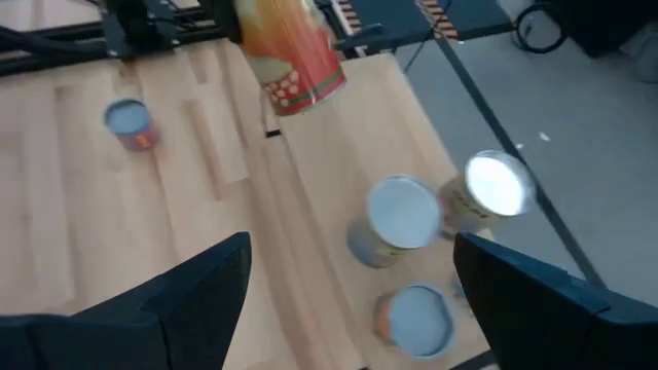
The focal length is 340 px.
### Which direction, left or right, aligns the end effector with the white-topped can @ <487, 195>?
right

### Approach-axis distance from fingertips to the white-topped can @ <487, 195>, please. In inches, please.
7.7

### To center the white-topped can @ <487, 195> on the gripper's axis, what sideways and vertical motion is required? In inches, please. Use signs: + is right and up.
[5.5, -2.4]

